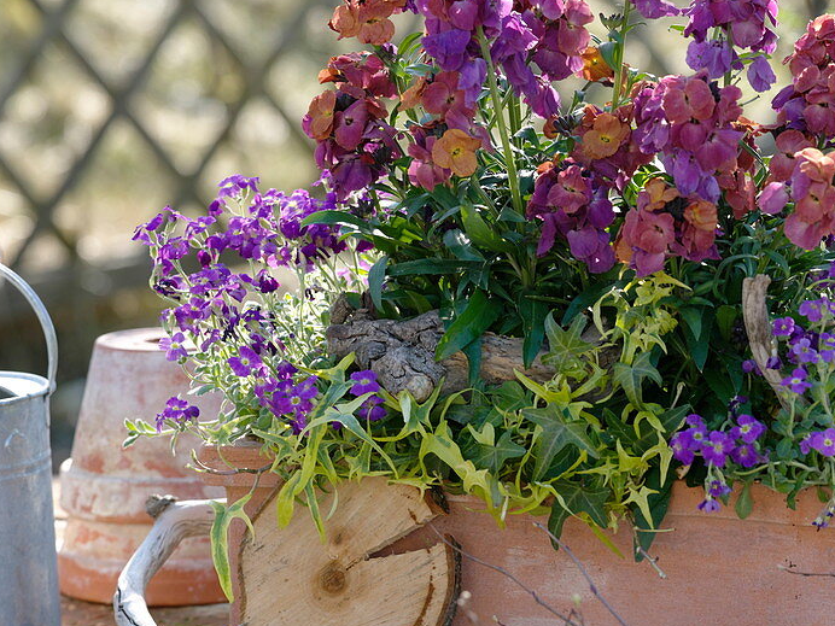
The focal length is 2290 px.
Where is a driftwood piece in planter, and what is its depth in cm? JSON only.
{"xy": [418, 354], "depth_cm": 136.4}
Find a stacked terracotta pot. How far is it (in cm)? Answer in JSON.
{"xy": [129, 475], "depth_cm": 161.3}
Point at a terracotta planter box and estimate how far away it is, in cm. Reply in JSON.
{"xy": [705, 602], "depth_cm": 134.9}
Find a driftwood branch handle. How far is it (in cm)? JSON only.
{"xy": [139, 577], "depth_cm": 142.2}
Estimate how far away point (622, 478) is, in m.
1.327
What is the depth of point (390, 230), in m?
1.401
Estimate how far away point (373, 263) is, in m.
1.416
